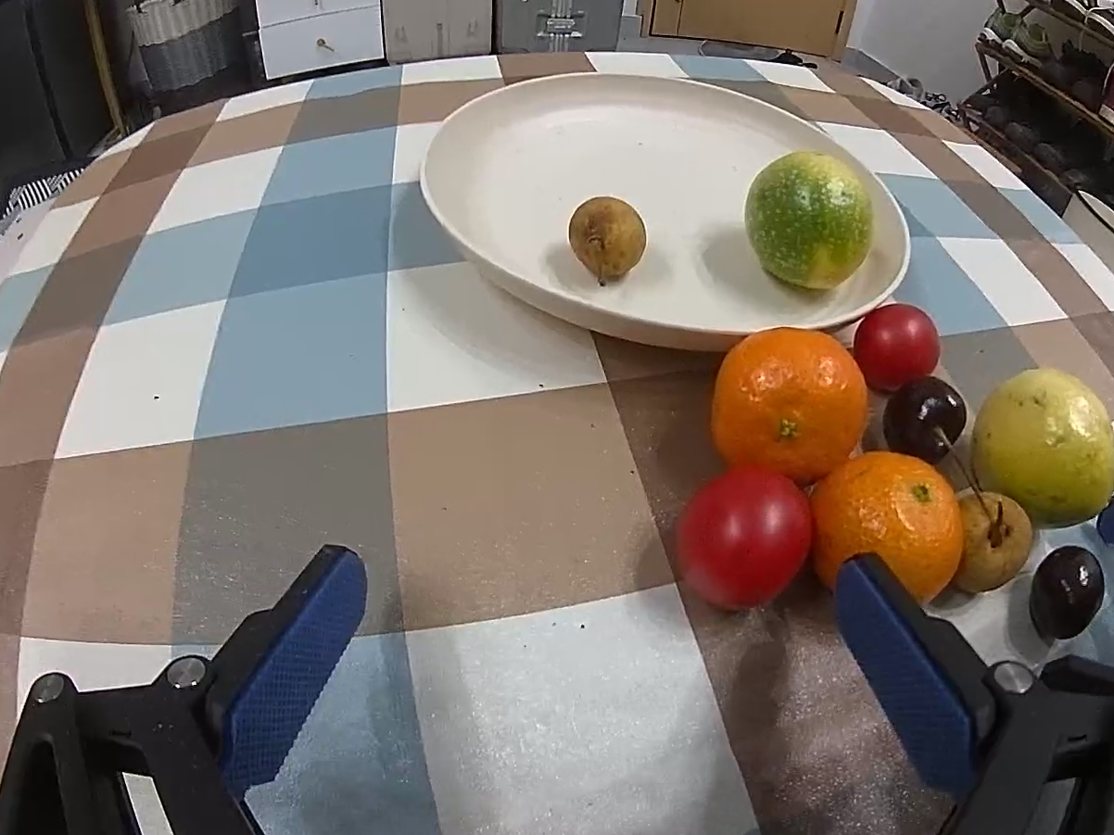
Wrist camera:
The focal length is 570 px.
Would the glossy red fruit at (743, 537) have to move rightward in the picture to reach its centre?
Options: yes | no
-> no
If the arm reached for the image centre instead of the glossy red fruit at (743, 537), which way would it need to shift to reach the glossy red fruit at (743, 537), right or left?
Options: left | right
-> right
